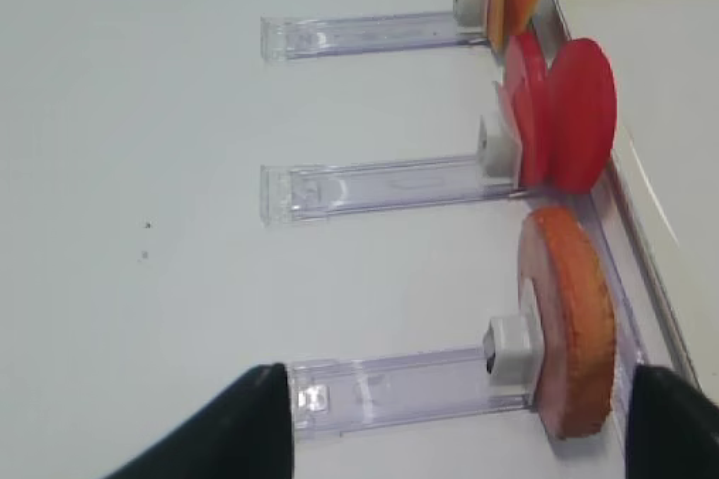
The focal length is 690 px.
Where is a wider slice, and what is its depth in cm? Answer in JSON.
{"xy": [558, 258], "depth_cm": 26.3}
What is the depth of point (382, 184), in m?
0.405
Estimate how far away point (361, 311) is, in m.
0.356
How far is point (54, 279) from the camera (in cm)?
36.1
